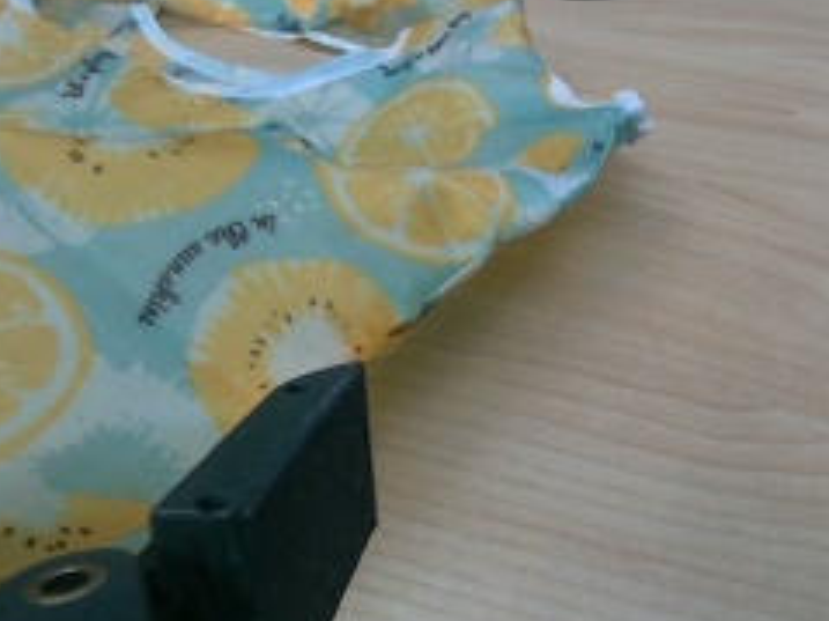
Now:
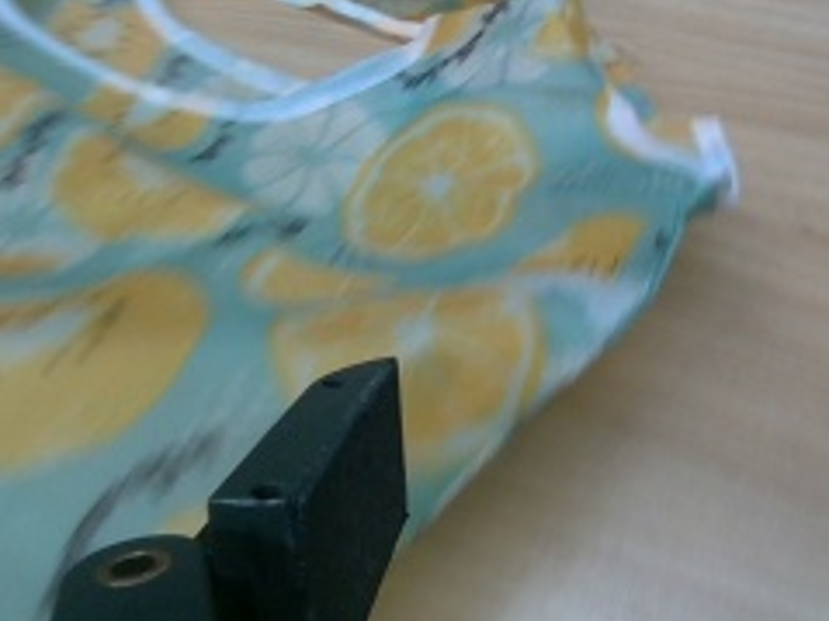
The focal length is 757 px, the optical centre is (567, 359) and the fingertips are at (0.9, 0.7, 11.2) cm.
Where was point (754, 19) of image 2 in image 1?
[658, 52]
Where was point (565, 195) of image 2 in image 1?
[521, 129]
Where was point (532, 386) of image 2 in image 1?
[505, 225]
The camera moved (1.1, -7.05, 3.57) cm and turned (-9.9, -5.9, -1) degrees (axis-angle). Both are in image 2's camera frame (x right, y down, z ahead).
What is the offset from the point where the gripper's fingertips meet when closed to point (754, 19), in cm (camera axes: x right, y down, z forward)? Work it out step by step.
Match in image 1: (658, 52)
Lens distortion: small
Without the rotation = (658, 52) rotated by (9.9, 5.9, 1) degrees = (758, -119)
Disparity in y = -119 - 19 = -138 px
Pixels from centre = -119 - 359 = -478 px
Depth = (focal length × move down - pixels from centre × move ahead) / disparity = (757 × (-7.05) - (-478) × 3.57) / (-138) = (-5336.85 - (-1706.46)) / (-138) = -3630.39 / (-138) = 26.3 cm
Right of the camera = (x - centre x) × depth / focal length = (754 - 567) × 26.3 / 757 = 6.5 cm
Down from the camera = (y - centre y) × depth / focal length = (19 - 359) × 26.3 / 757 = -11.8 cm
Offset = (right, down, depth) - fingertips = (6.5, -11.8, 26.3) - (0.9, 0.7, 11.2) = (5.6, -12.5, 15.1) cm
If I closed now, would that point be between the fingertips? no
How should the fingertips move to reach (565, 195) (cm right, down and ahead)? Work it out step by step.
Match in image 1: (521, 129)
Lens distortion: small
Without the rotation = (521, 129) rotated by (9.9, 5.9, 1) degrees = (604, -23)
Disparity in y = -23 - 195 = -218 px
Pixels from centre = -23 - 359 = -382 px
Depth = (focal length × move down - pixels from centre × move ahead) / disparity = (757 × (-7.05) - (-382) × 3.57) / (-218) = (-5336.85 - (-1363.74)) / (-218) = -3973.11 / (-218) = 18.2 cm
Right of the camera = (x - centre x) × depth / focal length = (565 - 567) × 18.2 / 757 = 0.0 cm
Down from the camera = (y - centre y) × depth / focal length = (195 - 359) × 18.2 / 757 = -3.9 cm
Offset = (right, down, depth) - fingertips = (0.0, -3.9, 18.2) - (0.9, 0.7, 11.2) = (-0.9, -4.6, 7.0) cm
If I closed now, would that point be between the fingertips? no
